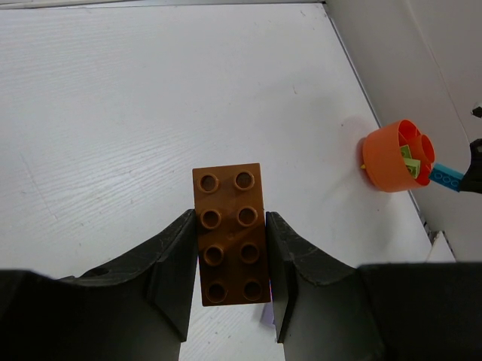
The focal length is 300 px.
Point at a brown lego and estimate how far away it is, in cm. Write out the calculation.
Pixel: (228, 192)
Edge pixels: (226, 166), (236, 303)
Apparent span = √((236 − 226)² + (303 − 166)²) = 137 px
True span ≈ 6.5 cm
Depth = focal length × true span ÷ apparent span = 300 × 6.5 ÷ 137 = 14.2 cm
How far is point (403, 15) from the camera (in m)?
0.694
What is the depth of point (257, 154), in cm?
46.3
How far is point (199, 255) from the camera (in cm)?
13.9
